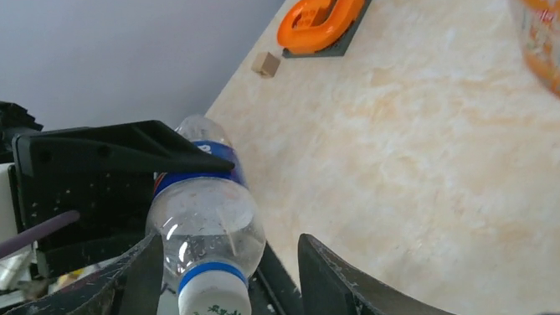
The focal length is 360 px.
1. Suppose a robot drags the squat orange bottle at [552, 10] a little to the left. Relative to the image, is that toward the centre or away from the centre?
toward the centre
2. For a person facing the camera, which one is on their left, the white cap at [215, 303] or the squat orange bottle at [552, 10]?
the squat orange bottle
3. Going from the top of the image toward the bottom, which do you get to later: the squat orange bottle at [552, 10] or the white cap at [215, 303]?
the white cap
